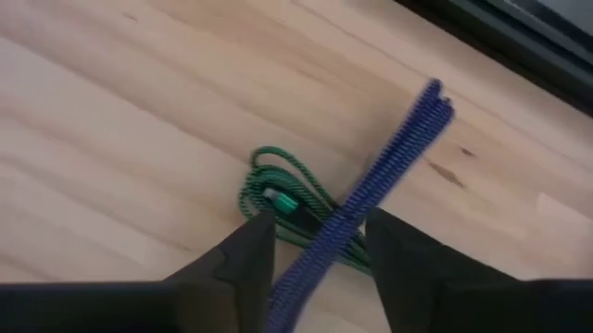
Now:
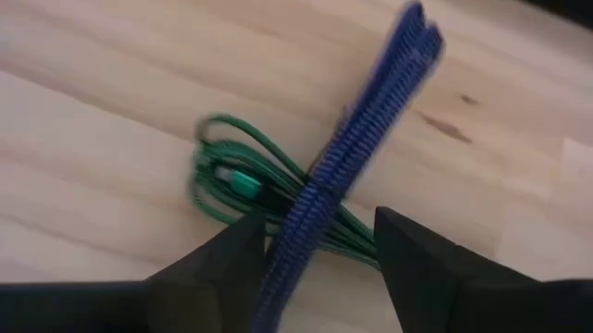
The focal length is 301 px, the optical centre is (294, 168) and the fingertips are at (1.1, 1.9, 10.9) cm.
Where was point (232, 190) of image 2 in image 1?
[273, 206]
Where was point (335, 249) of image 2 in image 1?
[347, 262]
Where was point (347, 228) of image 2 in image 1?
[360, 246]
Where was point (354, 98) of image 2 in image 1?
[381, 147]
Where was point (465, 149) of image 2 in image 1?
[458, 192]
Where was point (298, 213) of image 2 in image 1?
[327, 232]
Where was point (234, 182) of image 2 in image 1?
[277, 201]
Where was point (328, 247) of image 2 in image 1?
[343, 260]
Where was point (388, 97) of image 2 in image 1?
[407, 152]
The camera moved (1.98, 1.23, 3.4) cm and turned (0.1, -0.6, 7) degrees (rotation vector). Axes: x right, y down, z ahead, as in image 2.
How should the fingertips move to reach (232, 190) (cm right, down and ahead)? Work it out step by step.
Same point in image 1: (273, 206)
Lens distortion: small
Corrected for the turn = (273, 206) rotated by (-0.1, 0.6, -7) degrees = (281, 209)
Disparity in x = 281 − 232 = 49 px
Pixels from centre = 281 − 294 = -13 px
Depth = (focal length × move right − pixels from centre × move ahead) ÷ disparity = (301 × 1.98 − (-13) × 3.4) ÷ 49 = (595.98 − (-44.2)) ÷ 49 = 640.18 ÷ 49 = 13.1 cm
Right of the camera = (x − centre x) × depth ÷ focal length = (232 − 294) × 13.1 ÷ 301 = -2.7 cm
Down from the camera = (y − centre y) × depth ÷ focal length = (190 − 168) × 13.1 ÷ 301 = 1.0 cm
From the fingertips = (right, down, depth) − fingertips = (-2.7, 1.0, 13.1) − (1.1, 1.9, 10.9) = (-3.8, -0.9, 2.2) cm
If I closed now, would that point be between the fingertips? no
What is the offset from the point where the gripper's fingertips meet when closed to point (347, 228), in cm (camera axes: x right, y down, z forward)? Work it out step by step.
Same point in image 1: (360, 246)
Lens distortion: small
Corrected for the turn = (360, 246) rotated by (-0.1, 0.6, -7) degrees = (372, 238)
Disparity in x = 372 − 347 = 25 px
Pixels from centre = 372 − 294 = 78 px
Depth = (focal length × move right − pixels from centre × move ahead) ÷ disparity = (301 × 1.98 − 78 × 3.4) ÷ 25 = (595.98 − 265.2) ÷ 25 = 330.78 ÷ 25 = 13.2 cm
Right of the camera = (x − centre x) × depth ÷ focal length = (347 − 294) × 13.2 ÷ 301 = 2.3 cm
Down from the camera = (y − centre y) × depth ÷ focal length = (228 − 168) × 13.2 ÷ 301 = 2.6 cm
From the fingertips = (right, down, depth) − fingertips = (2.3, 2.6, 13.2) − (1.1, 1.9, 10.9) = (1.2, 0.7, 2.3) cm
If I closed now, would that point be between the fingertips? no
